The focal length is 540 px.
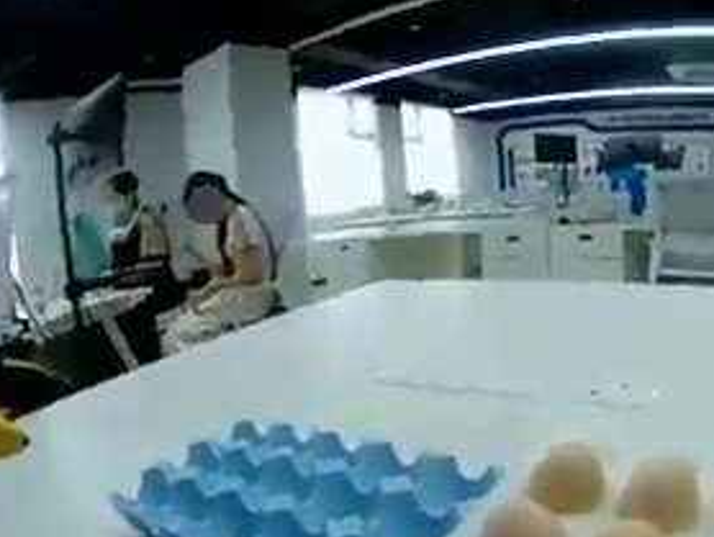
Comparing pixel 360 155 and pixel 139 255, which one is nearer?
pixel 139 255

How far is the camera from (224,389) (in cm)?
64.8

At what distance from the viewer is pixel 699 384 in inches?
16.90

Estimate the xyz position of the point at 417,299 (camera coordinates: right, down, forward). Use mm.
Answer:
(116, 60, 1037)

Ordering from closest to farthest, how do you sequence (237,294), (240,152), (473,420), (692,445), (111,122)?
(692,445) → (473,420) → (111,122) → (237,294) → (240,152)

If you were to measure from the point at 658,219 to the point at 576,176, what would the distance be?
12.305ft

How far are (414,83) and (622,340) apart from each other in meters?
6.241

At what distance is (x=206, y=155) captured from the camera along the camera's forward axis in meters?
4.522

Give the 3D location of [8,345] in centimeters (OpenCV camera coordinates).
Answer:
(-53.9, 8.1, 69.9)

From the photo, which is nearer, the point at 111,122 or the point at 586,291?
the point at 586,291

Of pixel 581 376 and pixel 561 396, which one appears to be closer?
pixel 561 396

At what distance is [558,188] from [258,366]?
217.10 inches

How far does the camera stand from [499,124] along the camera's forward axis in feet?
21.420

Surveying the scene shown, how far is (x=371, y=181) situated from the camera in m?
6.565

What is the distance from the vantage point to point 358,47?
5172 mm

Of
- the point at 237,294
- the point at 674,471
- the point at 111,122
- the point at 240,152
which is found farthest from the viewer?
the point at 240,152

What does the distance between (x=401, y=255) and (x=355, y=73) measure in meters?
3.086

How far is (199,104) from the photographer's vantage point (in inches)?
178.31

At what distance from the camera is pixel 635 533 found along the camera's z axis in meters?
0.180

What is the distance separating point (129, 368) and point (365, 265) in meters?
1.649

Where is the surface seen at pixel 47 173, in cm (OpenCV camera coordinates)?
(-276.9, -96.4, 420.7)

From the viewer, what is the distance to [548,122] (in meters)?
6.534

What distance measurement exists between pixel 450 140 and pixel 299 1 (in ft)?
10.545
